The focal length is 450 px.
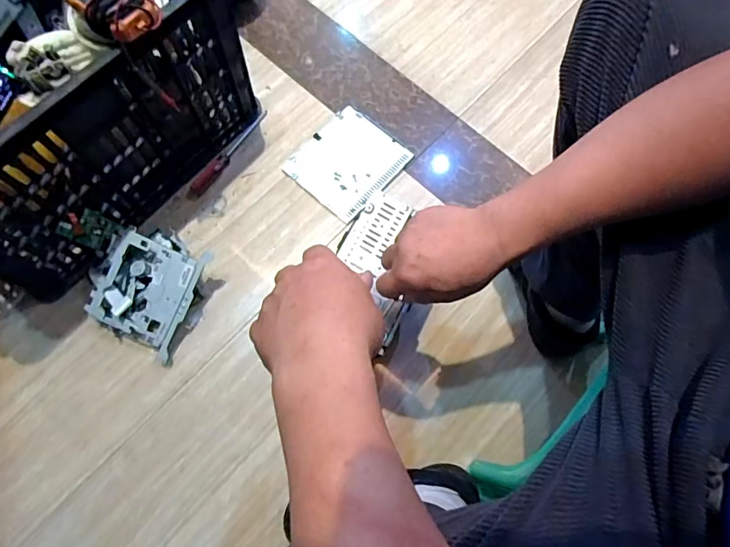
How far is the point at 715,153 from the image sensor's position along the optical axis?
0.31 metres

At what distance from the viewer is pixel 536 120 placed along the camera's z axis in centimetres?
84.6

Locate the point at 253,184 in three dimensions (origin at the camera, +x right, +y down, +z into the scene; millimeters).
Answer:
(-193, -153, 783)

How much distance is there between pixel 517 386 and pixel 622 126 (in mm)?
457

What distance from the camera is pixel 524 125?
2.762 feet

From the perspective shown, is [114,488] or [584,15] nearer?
[584,15]

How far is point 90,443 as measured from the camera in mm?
665

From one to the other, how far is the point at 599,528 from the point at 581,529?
0.01 metres

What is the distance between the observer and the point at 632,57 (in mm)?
375

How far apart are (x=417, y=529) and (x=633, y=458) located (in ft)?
0.69

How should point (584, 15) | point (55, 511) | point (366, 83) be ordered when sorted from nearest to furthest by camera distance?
point (584, 15) → point (55, 511) → point (366, 83)

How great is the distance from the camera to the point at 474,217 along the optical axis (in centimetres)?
38.4

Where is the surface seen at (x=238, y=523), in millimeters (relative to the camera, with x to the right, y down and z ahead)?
(-178, 351, 638)

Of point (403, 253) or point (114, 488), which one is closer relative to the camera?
point (403, 253)

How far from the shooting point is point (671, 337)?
357 mm

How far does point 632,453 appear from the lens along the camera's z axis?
333 millimetres

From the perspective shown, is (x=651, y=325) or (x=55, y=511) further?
(x=55, y=511)

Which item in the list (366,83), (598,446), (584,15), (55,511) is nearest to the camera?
(598,446)

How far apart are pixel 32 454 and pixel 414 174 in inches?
28.79

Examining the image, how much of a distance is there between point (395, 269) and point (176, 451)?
0.48m

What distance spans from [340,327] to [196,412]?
51.9 cm

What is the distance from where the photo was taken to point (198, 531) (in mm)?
634

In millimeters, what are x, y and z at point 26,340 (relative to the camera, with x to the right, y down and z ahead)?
(-527, 104, 707)
